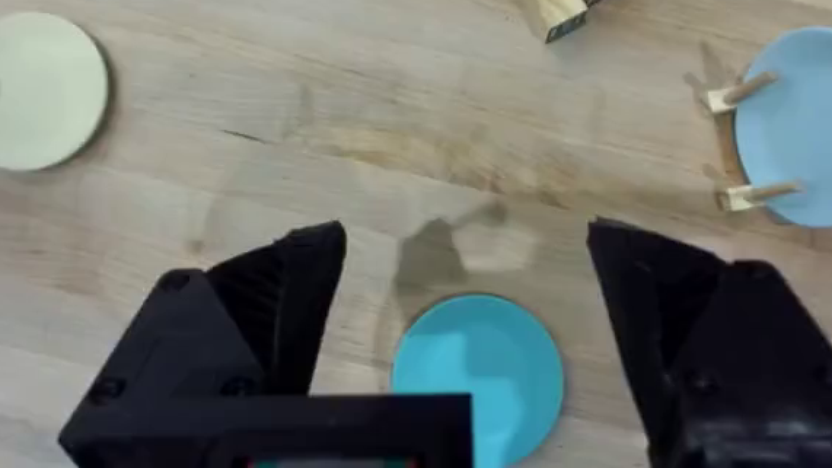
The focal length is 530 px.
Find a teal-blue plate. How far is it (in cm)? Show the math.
Pixel: (475, 368)
Opposite edges: (422, 315), (548, 432)
Span in pixels = sqrt((548 - 422)**2 + (432 - 315)**2) = 172 px
Real span ~ 11.4 cm
Distance = focal length * real span / span in pixels = 530 * 11.4 / 172 = 35.1 cm
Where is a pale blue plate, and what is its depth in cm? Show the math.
Pixel: (815, 124)
Opposite edges: (818, 28), (818, 226)
Span in pixels = 226 - 28 = 198 px
Real span ~ 11.0 cm
Distance = focal length * real span / span in pixels = 530 * 11.0 / 198 = 29.4 cm
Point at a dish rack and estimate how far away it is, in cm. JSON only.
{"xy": [742, 89], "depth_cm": 33.7}
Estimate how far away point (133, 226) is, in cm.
37.9
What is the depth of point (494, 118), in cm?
37.9
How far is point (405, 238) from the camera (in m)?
0.374
